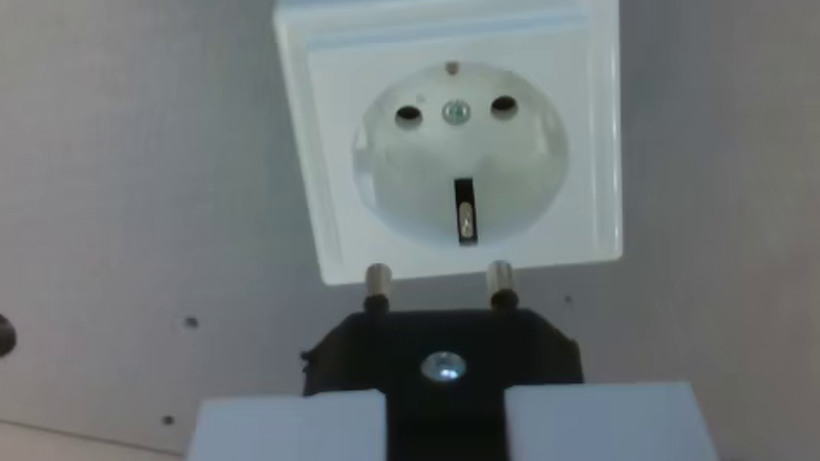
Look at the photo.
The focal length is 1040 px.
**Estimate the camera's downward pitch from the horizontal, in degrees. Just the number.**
55

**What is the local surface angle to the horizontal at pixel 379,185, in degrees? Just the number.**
62

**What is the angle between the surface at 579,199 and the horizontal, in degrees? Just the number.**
2

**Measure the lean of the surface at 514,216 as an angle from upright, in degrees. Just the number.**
28

